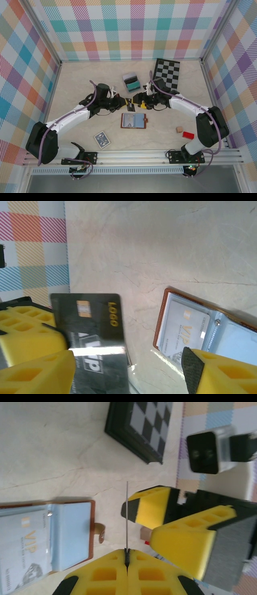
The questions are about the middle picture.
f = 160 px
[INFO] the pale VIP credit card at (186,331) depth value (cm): 19.9
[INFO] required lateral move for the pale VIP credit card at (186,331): right
